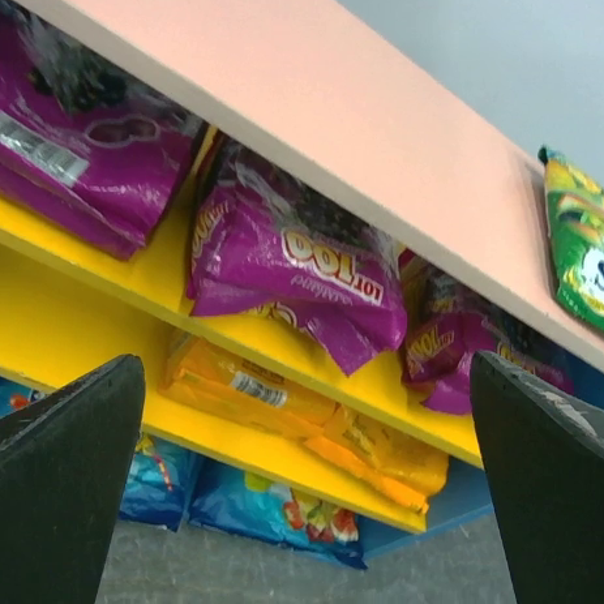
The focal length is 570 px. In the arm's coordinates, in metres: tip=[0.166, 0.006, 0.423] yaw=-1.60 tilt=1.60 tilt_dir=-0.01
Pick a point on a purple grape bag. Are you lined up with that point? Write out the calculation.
Purple grape bag: pixel (93, 166)
Where the gripper would land if it went straight down: (262, 397)
Error right in the picture ~ -0.061 m
Error up in the picture ~ 0.151 m
Picture right, in the arm's axes = (cos(yaw), sin(yaw)) = (cos(-1.60), sin(-1.60)) = (-0.029, -1.000)
Picture up, in the arm's axes = (-sin(yaw), cos(yaw)) = (1.000, -0.029)
Move = error right * picture right + error up * picture up = -0.061 * (-0.029, -1.000) + 0.151 * (1.000, -0.029) = (0.153, 0.057) m
Goal = tip + move = (0.166, 0.006) + (0.153, 0.057) = (0.319, 0.063) m
Length of the move = sqrt(0.153**2 + 0.057**2) = 0.163 m
Lined up (within 0.02 m)? 0.163 >= 0.02, so no
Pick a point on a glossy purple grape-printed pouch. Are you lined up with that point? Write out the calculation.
Glossy purple grape-printed pouch: pixel (292, 261)
Where the gripper would land if it went straight down: (262, 397)
Error right in the picture ~ 0.043 m
Error up in the picture ~ 0.122 m
Picture right, in the arm's axes = (cos(yaw), sin(yaw)) = (cos(-1.60), sin(-1.60)) = (-0.029, -1.000)
Picture up, in the arm's axes = (-sin(yaw), cos(yaw)) = (1.000, -0.029)
Move = error right * picture right + error up * picture up = 0.043 * (-0.029, -1.000) + 0.122 * (1.000, -0.029) = (0.121, -0.047) m
Goal = tip + move = (0.166, 0.006) + (0.121, -0.047) = (0.287, -0.041) m
Length of the move = sqrt(0.121**2 + (-0.047)**2) = 0.130 m
Lined up (within 0.02 m)? 0.130 >= 0.02, so no
